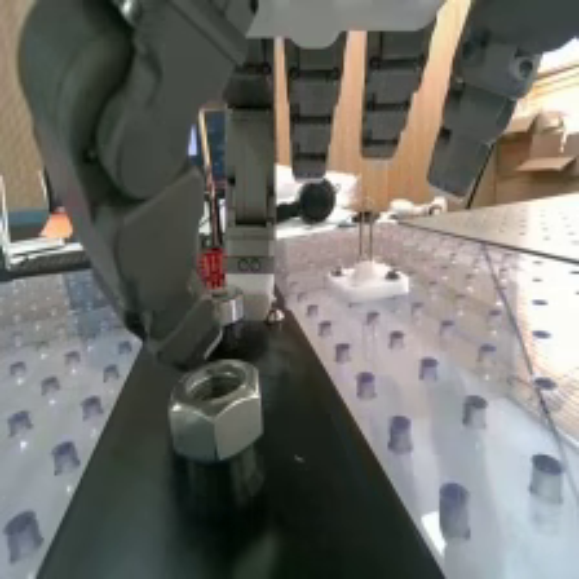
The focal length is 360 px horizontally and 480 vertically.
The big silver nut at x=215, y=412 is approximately 18 millimeters in width.
